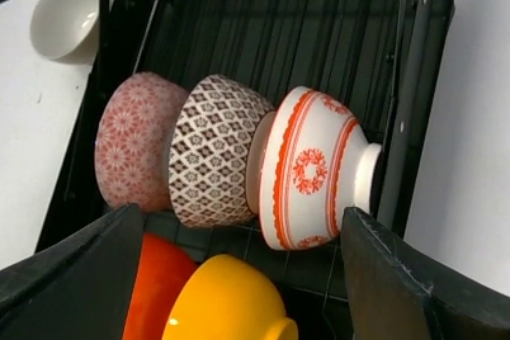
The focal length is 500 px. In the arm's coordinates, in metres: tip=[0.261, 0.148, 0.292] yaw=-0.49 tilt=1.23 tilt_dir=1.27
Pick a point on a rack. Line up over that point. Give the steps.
Rack: at (418, 107)
Where the gripper would land: (417, 275)
Error right in the picture ≈ 0.022 m
Error up in the picture ≈ 0.117 m
Picture right, in the arm's axes = (cos(yaw), sin(yaw)) = (cos(-0.49), sin(-0.49)) = (0.882, -0.471)
Picture up, in the arm's axes = (-sin(yaw), cos(yaw)) = (0.471, 0.882)
Move = error right * picture right + error up * picture up = 0.022 * (0.882, -0.471) + 0.117 * (0.471, 0.882) = (0.075, 0.093) m
New position = tip + move = (0.261, 0.148) + (0.075, 0.093) = (0.336, 0.241) m
Distance to move = sqrt(0.075^2 + 0.093^2) = 0.119 m
Lined up before moving (within 0.02 m)? 0.119 >= 0.02, so no
